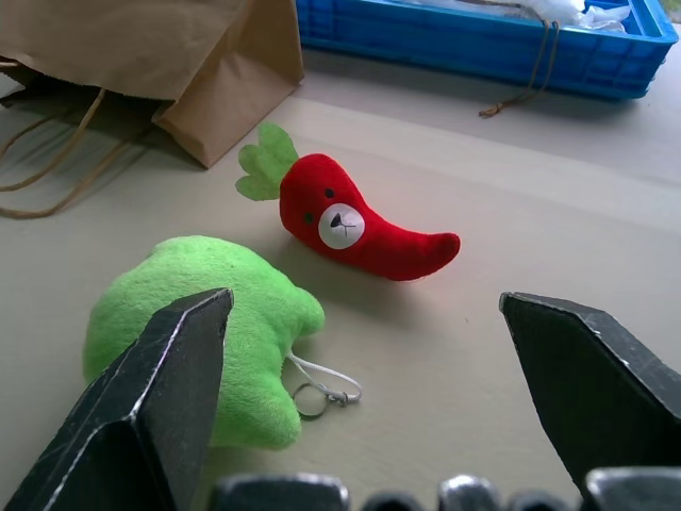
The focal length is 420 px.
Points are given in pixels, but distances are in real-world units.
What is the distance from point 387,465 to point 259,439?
0.06m

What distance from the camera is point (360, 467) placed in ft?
0.57

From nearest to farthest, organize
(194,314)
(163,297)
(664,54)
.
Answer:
(194,314)
(163,297)
(664,54)

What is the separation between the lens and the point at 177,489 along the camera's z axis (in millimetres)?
66

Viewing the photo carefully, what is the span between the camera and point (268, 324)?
17.1 cm

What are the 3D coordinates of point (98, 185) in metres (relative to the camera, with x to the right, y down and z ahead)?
(-0.166, -0.049, 0.293)

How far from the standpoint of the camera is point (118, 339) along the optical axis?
0.15 metres

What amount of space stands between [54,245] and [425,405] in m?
0.23

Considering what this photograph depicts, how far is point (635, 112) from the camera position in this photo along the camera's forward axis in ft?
1.16

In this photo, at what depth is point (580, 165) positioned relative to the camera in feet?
1.00

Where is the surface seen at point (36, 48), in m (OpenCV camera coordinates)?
(-0.208, -0.145, 0.290)

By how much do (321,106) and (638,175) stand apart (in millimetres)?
245

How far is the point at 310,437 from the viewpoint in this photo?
0.598ft

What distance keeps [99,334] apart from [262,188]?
0.12m

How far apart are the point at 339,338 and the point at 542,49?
302 millimetres

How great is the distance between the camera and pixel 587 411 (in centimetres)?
7.2

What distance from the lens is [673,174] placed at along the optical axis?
0.980 ft

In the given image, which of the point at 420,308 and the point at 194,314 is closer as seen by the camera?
the point at 194,314

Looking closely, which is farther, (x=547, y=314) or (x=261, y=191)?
(x=261, y=191)

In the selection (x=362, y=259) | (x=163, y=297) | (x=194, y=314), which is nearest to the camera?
(x=194, y=314)

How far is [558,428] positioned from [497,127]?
11.83 inches

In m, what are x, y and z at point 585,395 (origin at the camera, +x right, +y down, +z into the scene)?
(0.044, 0.024, 0.072)

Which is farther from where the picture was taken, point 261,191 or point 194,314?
point 261,191
